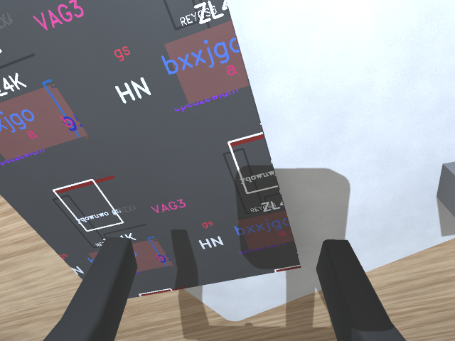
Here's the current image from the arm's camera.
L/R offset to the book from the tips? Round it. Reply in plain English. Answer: The left/right displacement of the book relative to the tool tip is 5 cm to the left.
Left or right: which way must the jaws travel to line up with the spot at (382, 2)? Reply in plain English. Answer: For alignment with the spot at (382, 2), the direction of travel is right.
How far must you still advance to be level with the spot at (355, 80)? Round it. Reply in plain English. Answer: The approach depth from the fingertips to the spot at (355, 80) is about 7 cm.
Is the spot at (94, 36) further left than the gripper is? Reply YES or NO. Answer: YES
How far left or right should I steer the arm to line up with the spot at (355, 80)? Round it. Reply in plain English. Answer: Measured sideways from the fingers, the position of the spot at (355, 80) is 6 cm to the right.
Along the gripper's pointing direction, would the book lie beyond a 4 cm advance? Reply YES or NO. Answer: YES
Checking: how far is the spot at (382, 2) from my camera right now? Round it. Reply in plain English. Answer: The spot at (382, 2) sits 13 cm from the camera.
